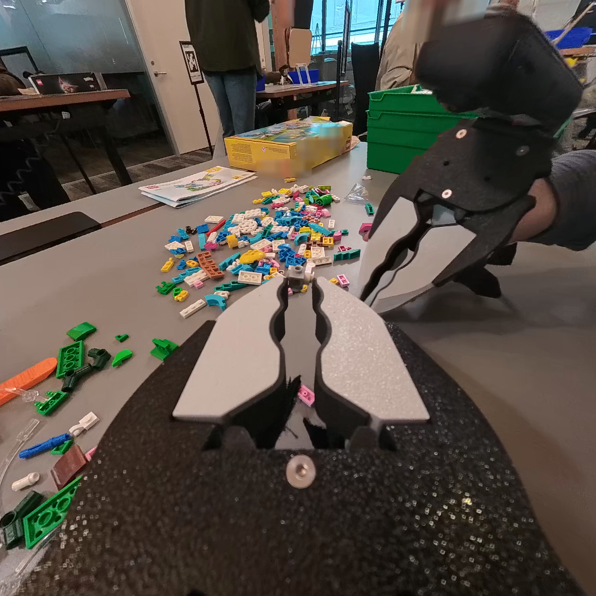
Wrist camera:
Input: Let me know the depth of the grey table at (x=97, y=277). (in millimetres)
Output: 292
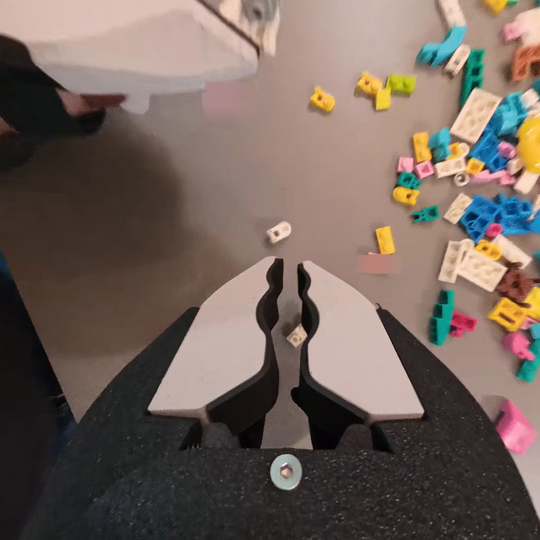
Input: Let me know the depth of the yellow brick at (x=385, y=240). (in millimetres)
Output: 157
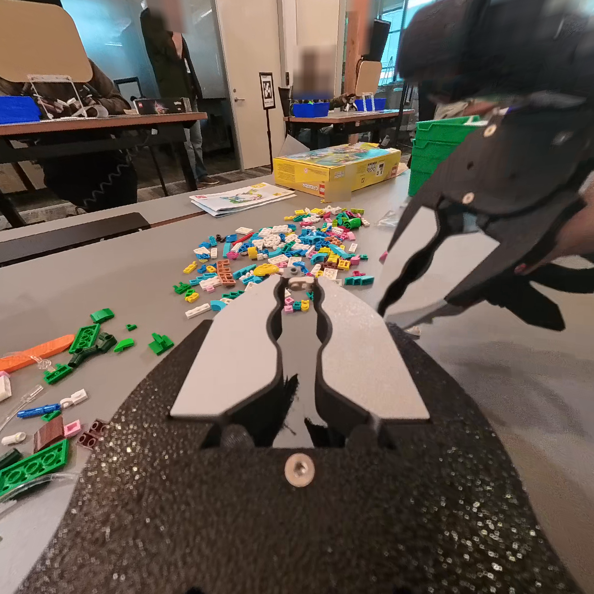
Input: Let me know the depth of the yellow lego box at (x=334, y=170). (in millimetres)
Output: 504
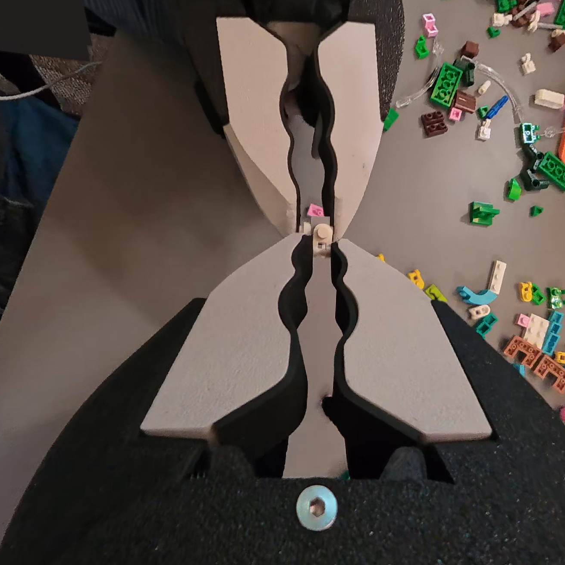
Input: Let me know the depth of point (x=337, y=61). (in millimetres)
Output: 140
